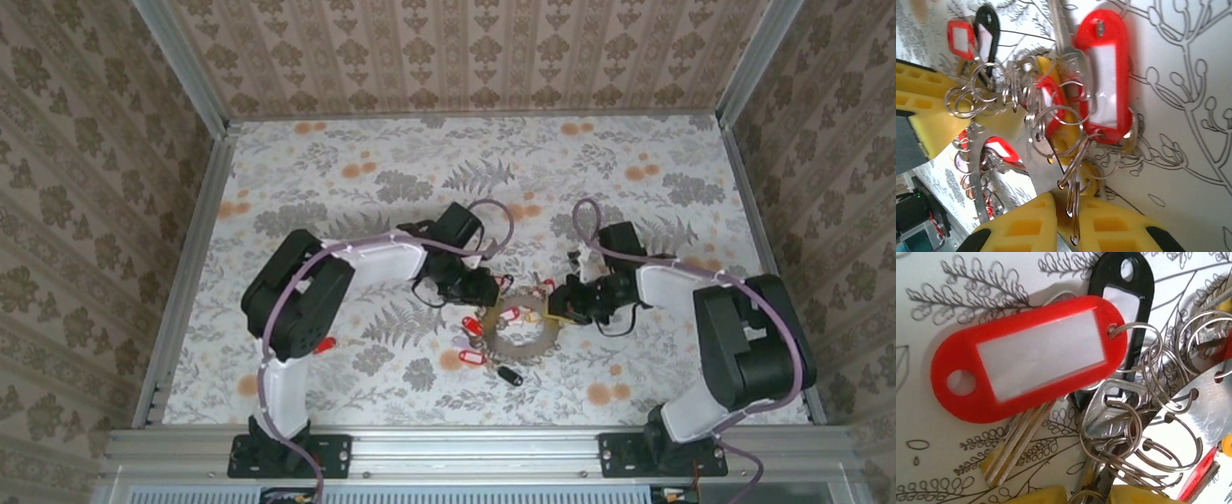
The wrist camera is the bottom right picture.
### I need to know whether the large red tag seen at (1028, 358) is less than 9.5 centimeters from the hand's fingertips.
yes

